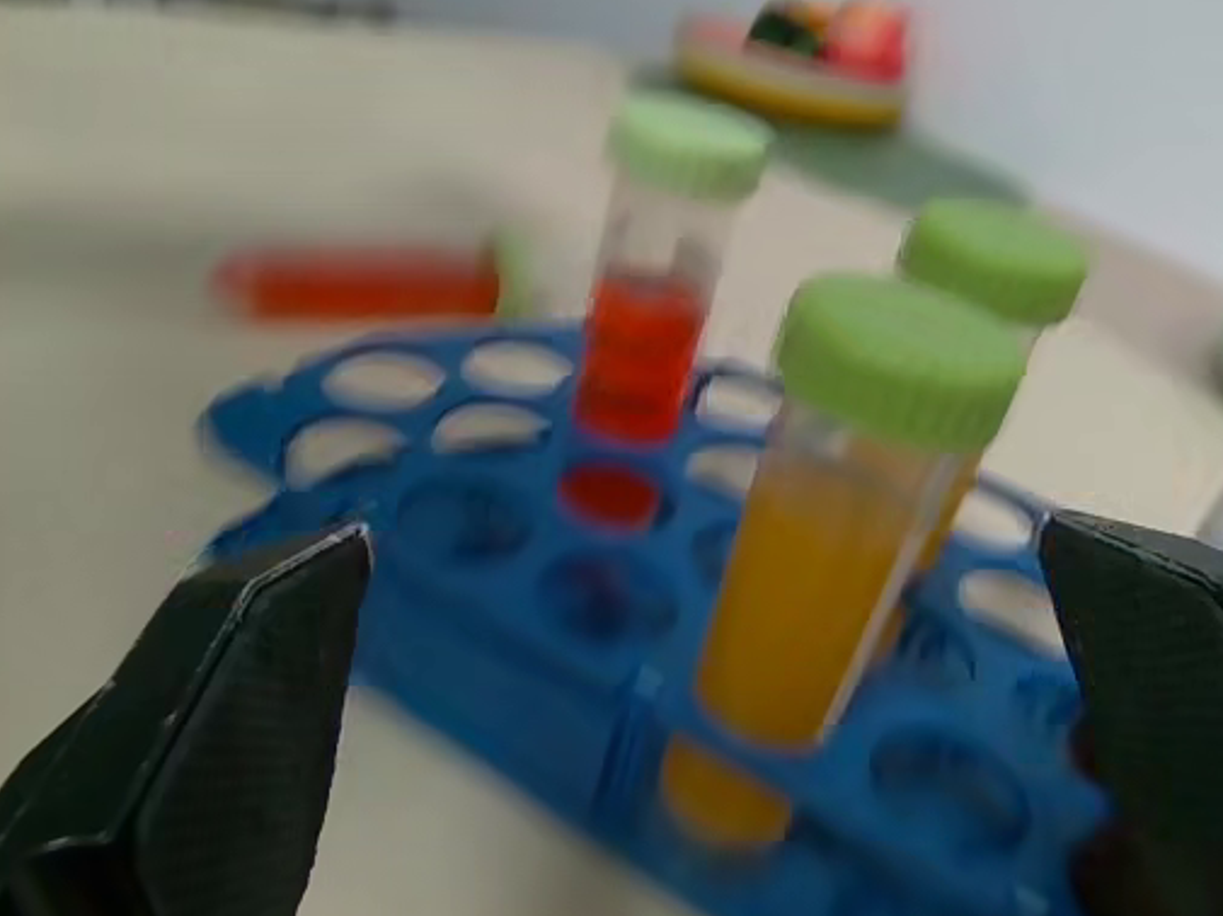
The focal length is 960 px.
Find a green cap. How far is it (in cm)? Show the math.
Position in the image: (911, 369)
Edge pixels: (787, 316), (1008, 404)
Span in the image = sqrt((1008 - 787)**2 + (404 - 316)**2) = 238 px
Physical span ~ 3.2 cm
Depth = focal length * physical span / span in the image = 960 * 3.2 / 238 = 12.9 cm
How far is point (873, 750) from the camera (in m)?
0.170
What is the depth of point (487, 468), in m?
0.218
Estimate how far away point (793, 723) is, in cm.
16.3
